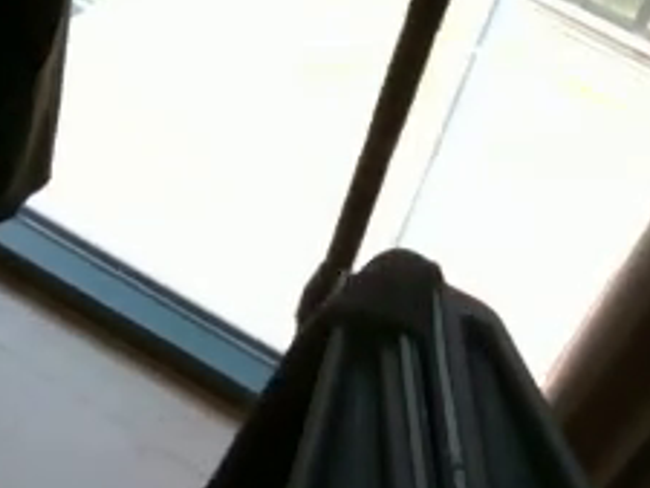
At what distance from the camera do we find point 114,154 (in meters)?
1.518

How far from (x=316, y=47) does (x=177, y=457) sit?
62.0 centimetres

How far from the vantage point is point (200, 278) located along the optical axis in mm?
1555

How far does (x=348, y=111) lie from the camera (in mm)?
1287

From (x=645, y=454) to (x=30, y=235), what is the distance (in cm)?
106.0

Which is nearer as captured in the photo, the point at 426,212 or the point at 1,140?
the point at 1,140

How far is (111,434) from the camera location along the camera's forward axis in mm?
1382

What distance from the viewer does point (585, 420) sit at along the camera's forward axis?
3.186 feet

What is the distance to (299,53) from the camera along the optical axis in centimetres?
127.6

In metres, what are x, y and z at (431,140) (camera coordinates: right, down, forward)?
(0.142, -0.134, 1.252)

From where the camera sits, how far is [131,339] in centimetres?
150.3

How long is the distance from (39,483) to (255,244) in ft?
1.583

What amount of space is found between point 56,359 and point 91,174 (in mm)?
313

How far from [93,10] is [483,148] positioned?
602mm

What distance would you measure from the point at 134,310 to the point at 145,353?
72 millimetres

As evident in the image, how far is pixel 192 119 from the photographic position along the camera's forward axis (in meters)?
1.409

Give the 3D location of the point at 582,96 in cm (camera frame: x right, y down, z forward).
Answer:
(30.6, -17.3, 113.2)

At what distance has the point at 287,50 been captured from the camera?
50.48 inches

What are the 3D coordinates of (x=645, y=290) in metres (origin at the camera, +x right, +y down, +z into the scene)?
(0.295, 0.043, 0.852)

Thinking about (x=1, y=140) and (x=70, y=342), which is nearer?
(x=1, y=140)
